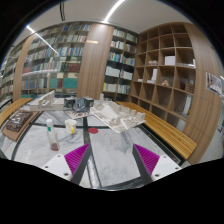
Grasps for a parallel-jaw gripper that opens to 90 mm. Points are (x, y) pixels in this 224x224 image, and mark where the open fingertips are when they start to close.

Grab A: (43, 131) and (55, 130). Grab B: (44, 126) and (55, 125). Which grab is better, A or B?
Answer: B

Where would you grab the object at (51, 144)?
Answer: [[45, 126], [54, 125]]

